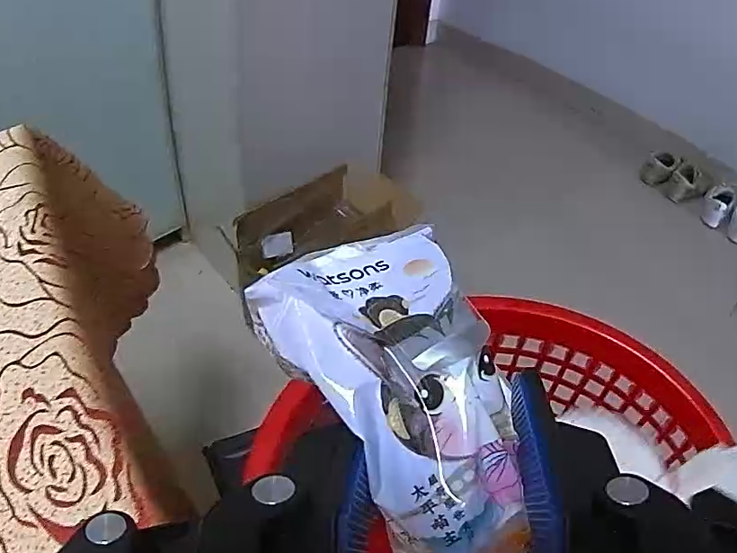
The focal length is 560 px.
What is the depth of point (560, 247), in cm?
137.2
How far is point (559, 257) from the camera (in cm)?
134.0
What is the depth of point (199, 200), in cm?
103.9
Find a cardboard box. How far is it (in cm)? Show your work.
Position in the image: (314, 213)
Endpoints: (234, 247), (402, 186)
Apparent size = sqrt((402 - 234)**2 + (247 - 186)**2) = 179 px
Physical size ~ 32.9 cm
Depth = focal length * physical size / apparent size = 560 * 32.9 / 179 = 102.9 cm
